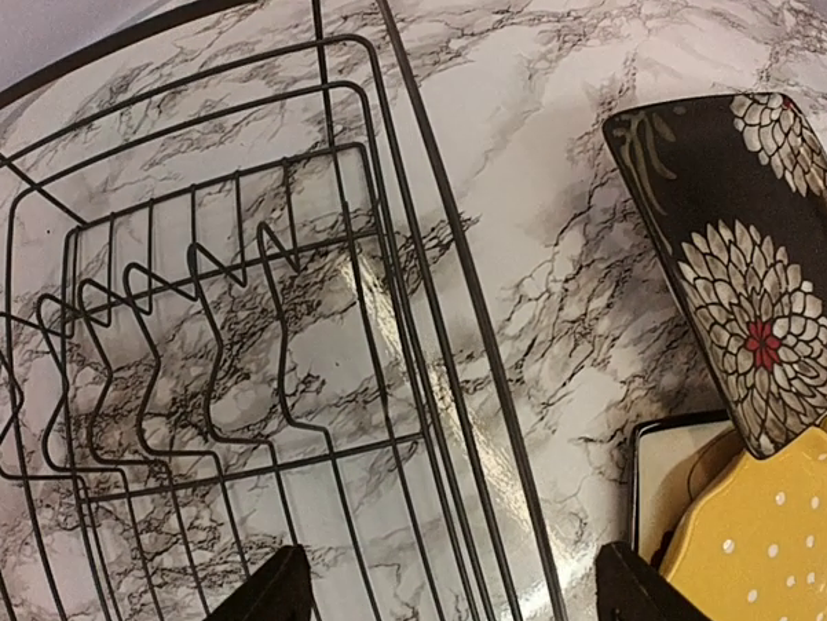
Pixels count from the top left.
Question: Is it false that the black-edged square flowered plate at <745, 203> sits left of the photo's centre?
a: no b: yes
Answer: b

Question: Would a small pan to the left move the black-edged square flowered plate at <745, 203> closer to the edge of the picture?
a: yes b: no
Answer: a

